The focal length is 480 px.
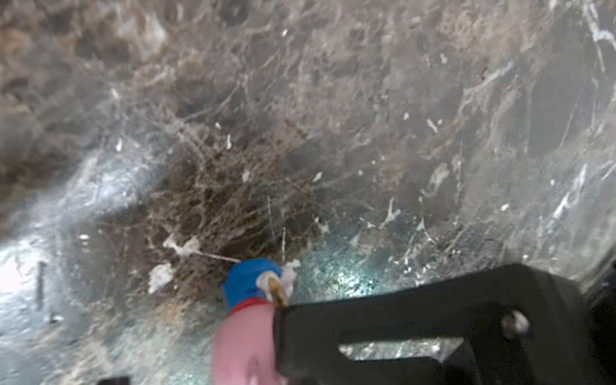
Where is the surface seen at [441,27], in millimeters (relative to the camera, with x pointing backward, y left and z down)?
(-209, -54, -65)

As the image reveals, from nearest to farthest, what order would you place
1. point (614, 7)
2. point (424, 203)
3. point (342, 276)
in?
point (342, 276) → point (424, 203) → point (614, 7)

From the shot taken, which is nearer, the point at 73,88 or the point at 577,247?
the point at 73,88

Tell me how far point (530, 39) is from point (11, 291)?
25.8 cm

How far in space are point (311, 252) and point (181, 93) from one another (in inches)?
3.41

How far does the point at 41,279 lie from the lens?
0.118 meters

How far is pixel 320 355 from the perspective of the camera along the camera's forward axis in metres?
0.131

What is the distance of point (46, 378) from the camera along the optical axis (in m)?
0.129

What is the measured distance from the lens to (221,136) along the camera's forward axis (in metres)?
0.146

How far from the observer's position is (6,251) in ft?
0.358

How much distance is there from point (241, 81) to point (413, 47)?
0.085 m

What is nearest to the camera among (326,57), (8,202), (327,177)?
(8,202)

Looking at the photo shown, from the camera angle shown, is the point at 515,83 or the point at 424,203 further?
the point at 515,83

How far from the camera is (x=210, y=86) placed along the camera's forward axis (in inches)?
5.39

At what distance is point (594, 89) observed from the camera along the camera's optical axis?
34.3 centimetres

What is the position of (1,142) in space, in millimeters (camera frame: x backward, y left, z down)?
(-100, 71, -10)

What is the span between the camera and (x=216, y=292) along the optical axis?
16.6 cm

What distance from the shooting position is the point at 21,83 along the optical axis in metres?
0.099

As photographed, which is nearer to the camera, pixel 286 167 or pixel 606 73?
pixel 286 167

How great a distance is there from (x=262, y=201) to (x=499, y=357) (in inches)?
3.06

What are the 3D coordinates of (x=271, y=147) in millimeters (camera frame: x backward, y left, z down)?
(-162, 13, -15)

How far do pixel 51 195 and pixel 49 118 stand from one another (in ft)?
0.062

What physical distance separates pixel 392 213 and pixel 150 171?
0.405 ft
